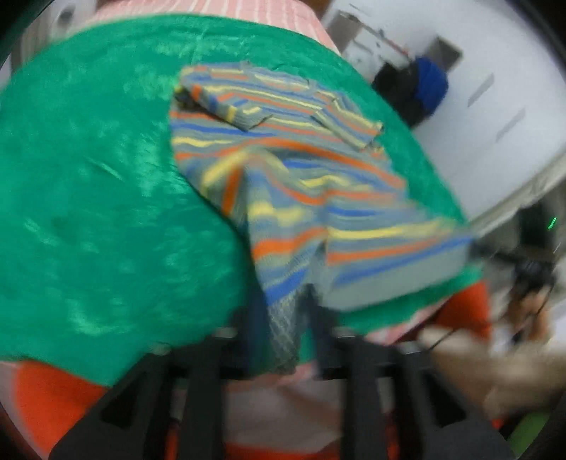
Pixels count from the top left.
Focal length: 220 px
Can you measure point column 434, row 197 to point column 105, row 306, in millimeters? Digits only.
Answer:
609
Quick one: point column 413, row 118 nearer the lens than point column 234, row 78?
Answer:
No
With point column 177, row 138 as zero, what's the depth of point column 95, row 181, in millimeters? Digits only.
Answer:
-54
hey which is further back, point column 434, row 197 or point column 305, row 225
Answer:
point column 434, row 197
